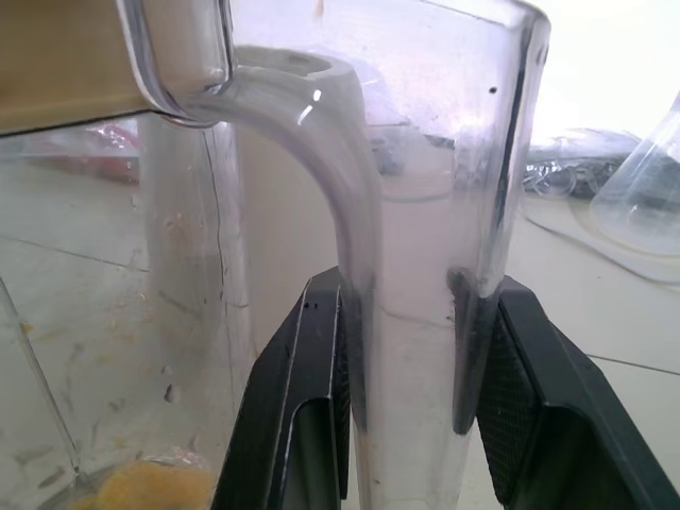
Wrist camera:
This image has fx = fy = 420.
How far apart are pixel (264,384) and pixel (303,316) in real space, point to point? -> about 13 millimeters
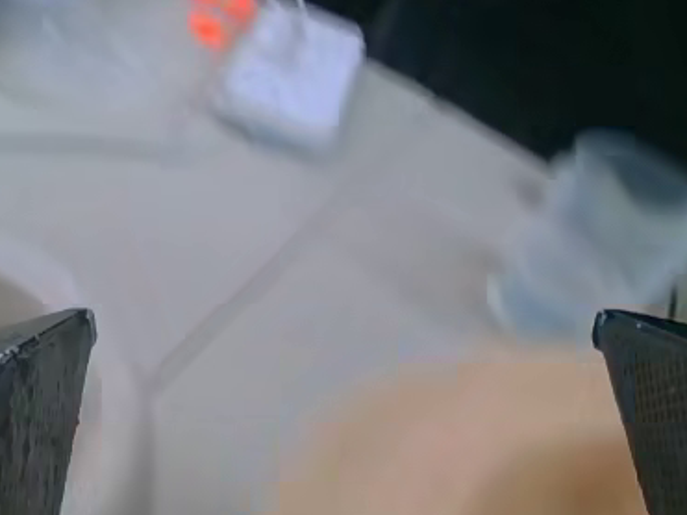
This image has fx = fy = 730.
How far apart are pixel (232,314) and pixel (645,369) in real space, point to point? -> about 311 millimeters
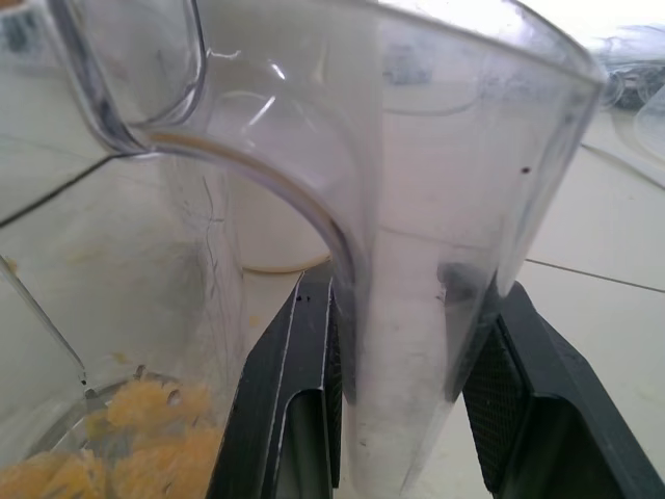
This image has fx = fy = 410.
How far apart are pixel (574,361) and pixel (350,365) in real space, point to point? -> about 37 millimeters
